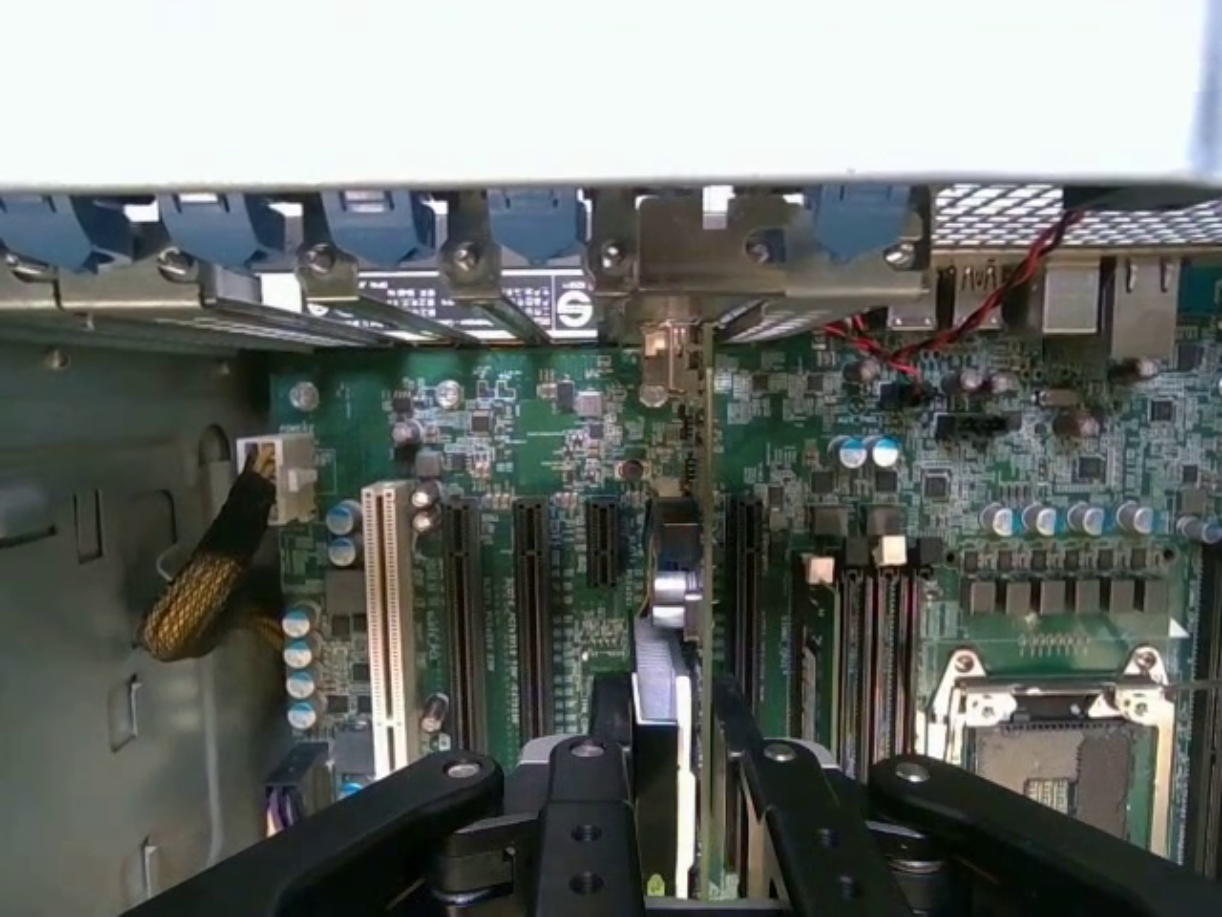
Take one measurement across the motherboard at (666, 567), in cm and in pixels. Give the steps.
Real span ≈ 27.6 cm
Edges: (281, 567), (1209, 567)
Apparent span = 1209 − 281 = 928 px
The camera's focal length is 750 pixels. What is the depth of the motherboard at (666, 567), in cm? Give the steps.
Depth = focal length × real span ÷ apparent span = 750 × 27.6 ÷ 928 = 22.3 cm
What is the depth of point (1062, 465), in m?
0.22
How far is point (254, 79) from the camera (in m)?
0.06
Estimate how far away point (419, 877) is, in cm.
9.3
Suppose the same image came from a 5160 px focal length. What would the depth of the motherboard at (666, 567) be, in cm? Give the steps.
Depth = focal length × real span ÷ apparent span = 5160 × 27.6 ÷ 928 = 153.5 cm
